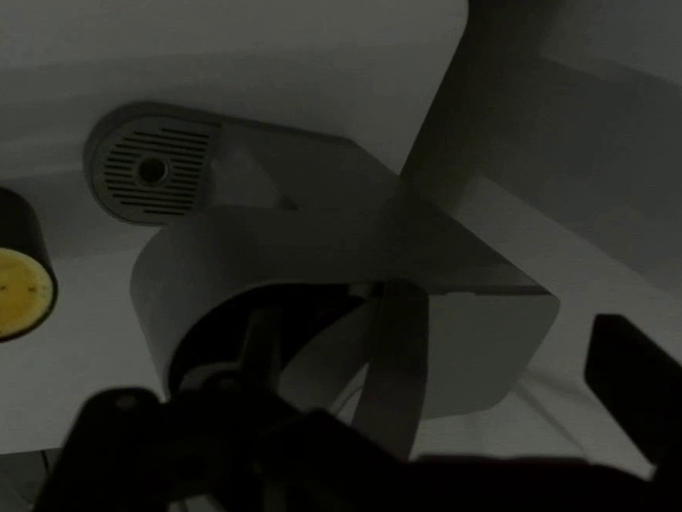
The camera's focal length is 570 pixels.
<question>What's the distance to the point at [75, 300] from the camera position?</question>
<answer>I'd estimate 0.571 m.</answer>
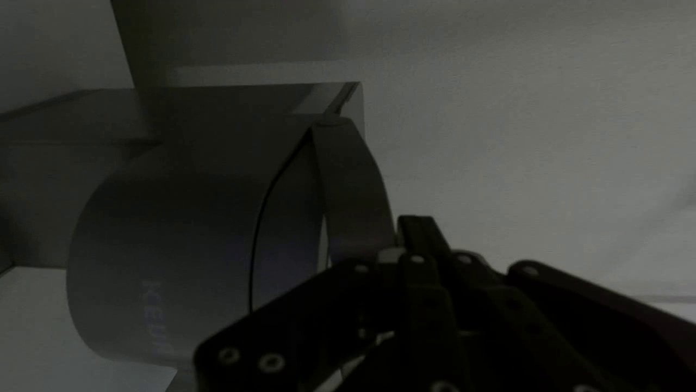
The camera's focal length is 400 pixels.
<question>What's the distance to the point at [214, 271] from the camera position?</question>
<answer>I'd estimate 0.173 m.</answer>
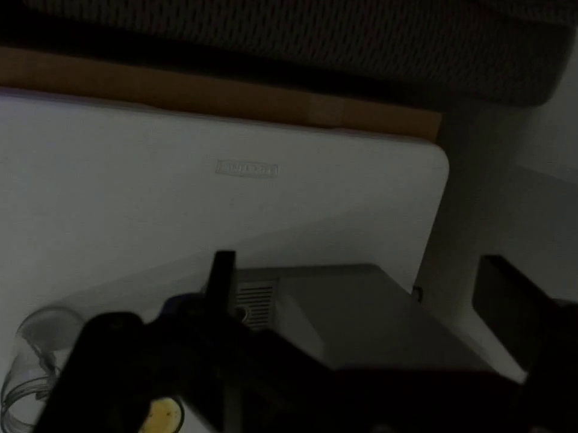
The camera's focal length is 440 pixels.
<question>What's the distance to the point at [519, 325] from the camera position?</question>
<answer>I'd estimate 0.134 m.</answer>
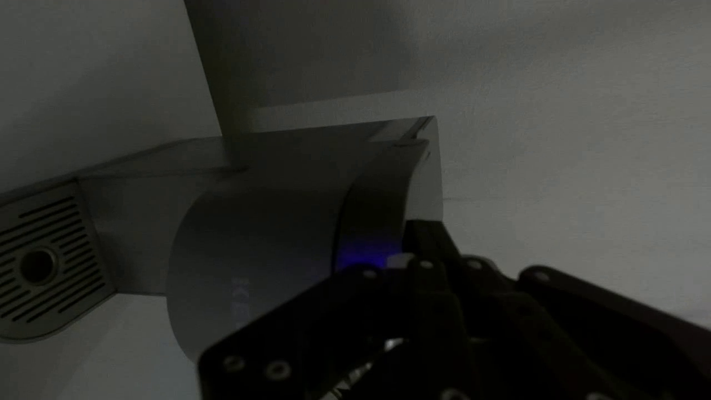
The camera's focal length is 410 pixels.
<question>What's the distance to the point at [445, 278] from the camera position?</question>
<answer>I'd estimate 0.120 m.</answer>
